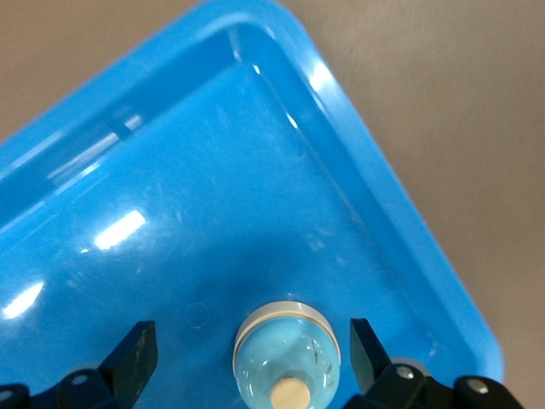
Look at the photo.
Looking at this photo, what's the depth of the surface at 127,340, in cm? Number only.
12.8
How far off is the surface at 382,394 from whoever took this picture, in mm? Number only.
91
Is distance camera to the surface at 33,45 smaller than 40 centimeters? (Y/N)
Y
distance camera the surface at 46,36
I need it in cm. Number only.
18.4
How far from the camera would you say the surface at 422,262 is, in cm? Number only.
17.3
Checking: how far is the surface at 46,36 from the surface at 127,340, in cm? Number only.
17.3
